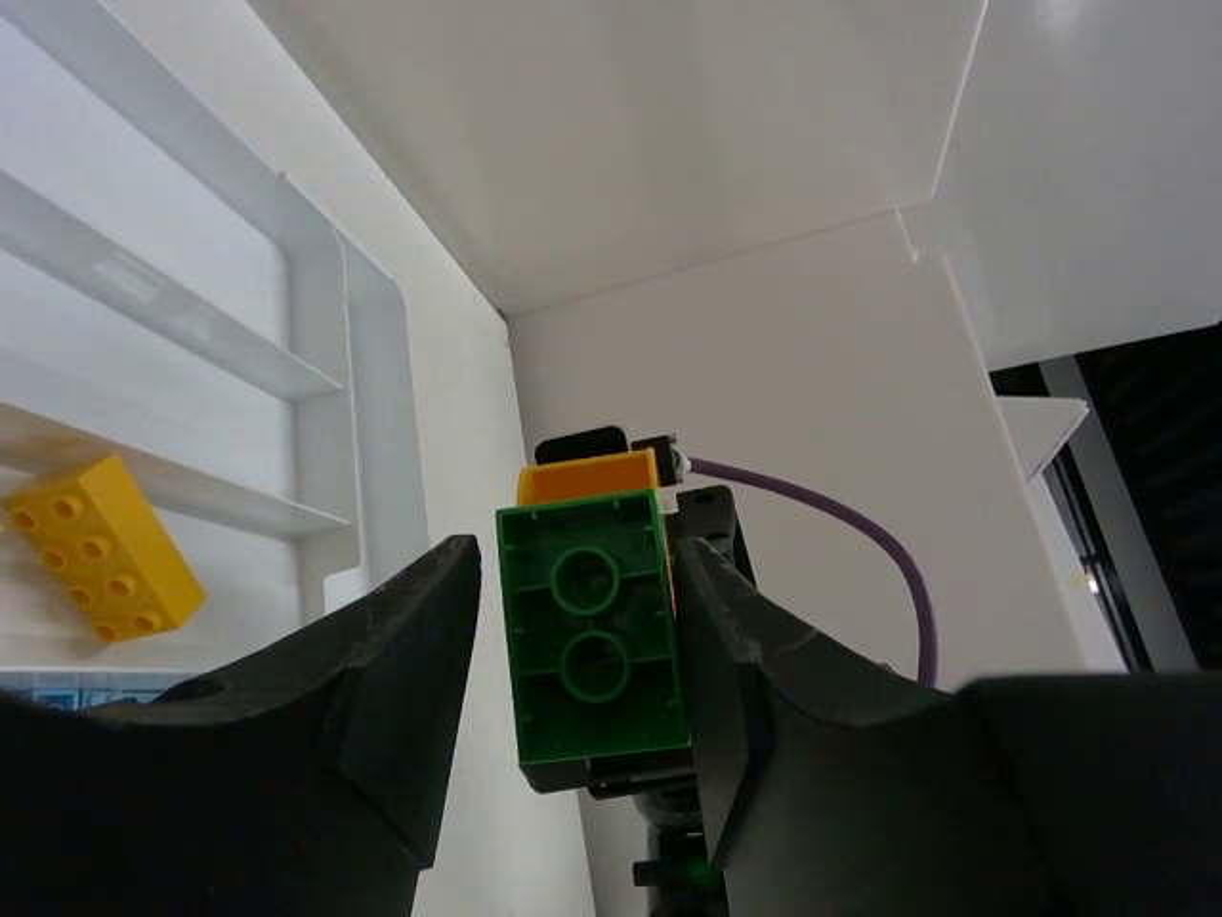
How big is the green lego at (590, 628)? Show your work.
True size ≈ 4.8 cm
Opposite edges: (576, 502), (605, 756)
Size in pixels = √((605 − 576)² + (756 − 502)²) = 256 px
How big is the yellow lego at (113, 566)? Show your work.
True size ≈ 6.3 cm
Opposite edges: (55, 474), (156, 634)
Size in pixels = √((156 − 55)² + (634 − 474)²) = 189 px
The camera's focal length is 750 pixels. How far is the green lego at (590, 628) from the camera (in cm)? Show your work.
Depth = focal length × true size / size in pixels = 750 × 4.8 / 256 = 14.1 cm
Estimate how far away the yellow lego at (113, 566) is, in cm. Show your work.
Depth = focal length × true size / size in pixels = 750 × 6.3 / 189 = 25.0 cm
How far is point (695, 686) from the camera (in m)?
0.126
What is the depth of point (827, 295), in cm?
89.1
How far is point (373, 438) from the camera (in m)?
0.480
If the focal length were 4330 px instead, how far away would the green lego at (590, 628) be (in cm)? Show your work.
Depth = focal length × true size / size in pixels = 4330 × 4.8 / 256 = 81.2 cm
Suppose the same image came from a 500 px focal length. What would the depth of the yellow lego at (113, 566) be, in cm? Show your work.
Depth = focal length × true size / size in pixels = 500 × 6.3 / 189 = 16.7 cm
